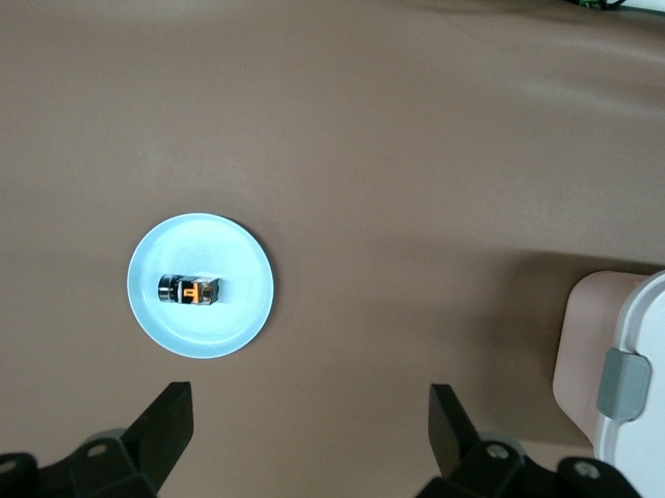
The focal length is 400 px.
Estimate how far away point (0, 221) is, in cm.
51.1
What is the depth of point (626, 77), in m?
0.49
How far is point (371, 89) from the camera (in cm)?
49.2
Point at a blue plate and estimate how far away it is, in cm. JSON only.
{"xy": [197, 244], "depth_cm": 50.8}
